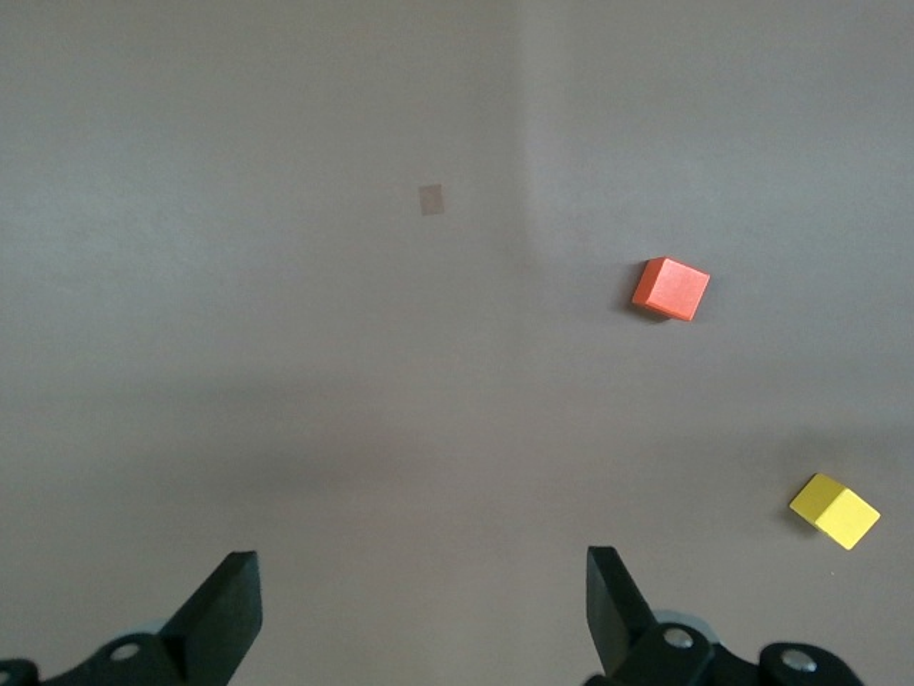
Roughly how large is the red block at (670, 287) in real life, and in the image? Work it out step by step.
Real size ≈ 6.0 cm
Edge pixels: (641, 276), (700, 300)
Size in pixels = √((700 - 641)² + (300 - 276)²) = 64 px
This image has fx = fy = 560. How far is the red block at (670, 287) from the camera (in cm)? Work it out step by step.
Depth = focal length × real size / size in pixels = 560 × 6.0 / 64 = 52.5 cm
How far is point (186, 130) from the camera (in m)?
0.56
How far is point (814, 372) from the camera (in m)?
0.60
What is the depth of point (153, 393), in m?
0.59
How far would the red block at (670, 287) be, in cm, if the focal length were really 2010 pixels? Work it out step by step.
Depth = focal length × real size / size in pixels = 2010 × 6.0 / 64 = 188.4 cm
